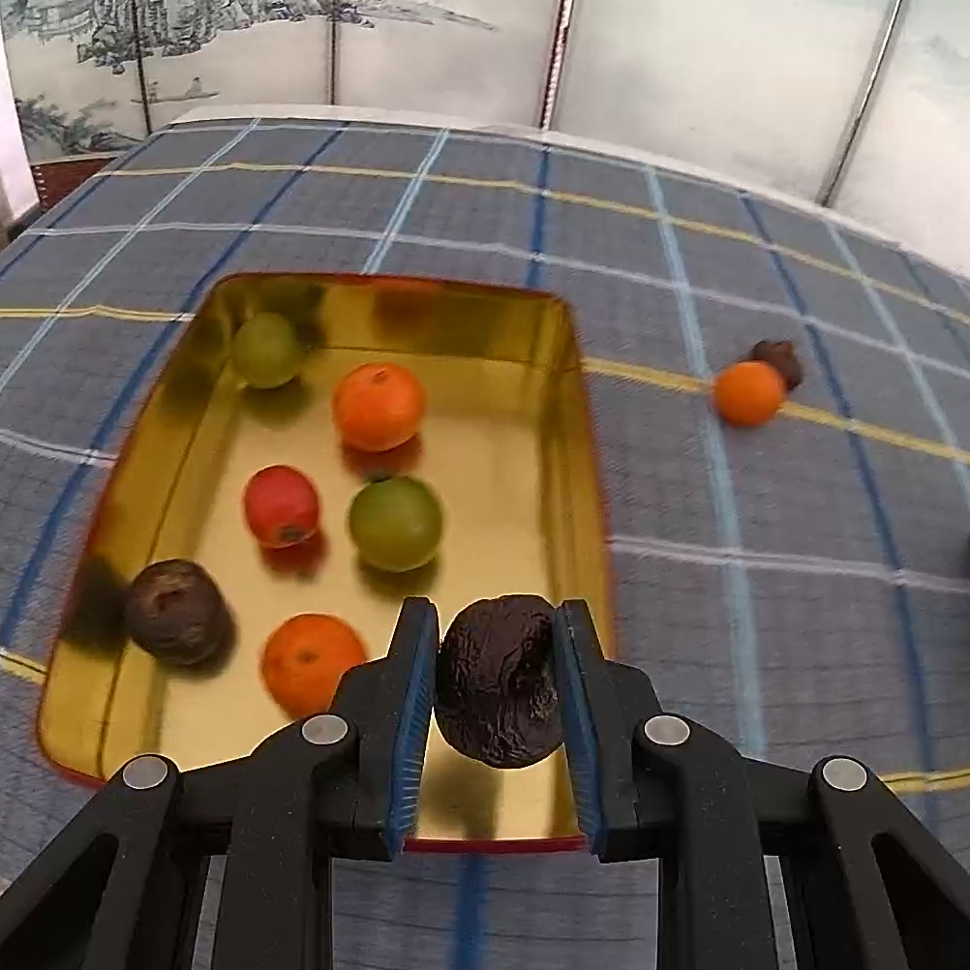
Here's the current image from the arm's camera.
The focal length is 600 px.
Prompt: Would a line sliding down from the top of the photo reach the dark brown wrinkled fruit at (497, 699) before the orange at (378, 402)?
A: yes B: no
Response: B: no

Prompt: If both were identical tools, which would look larger to this wrist camera, the orange at (378, 402) or the dark brown wrinkled fruit at (497, 699)?
A: the dark brown wrinkled fruit B: the orange
Response: A: the dark brown wrinkled fruit

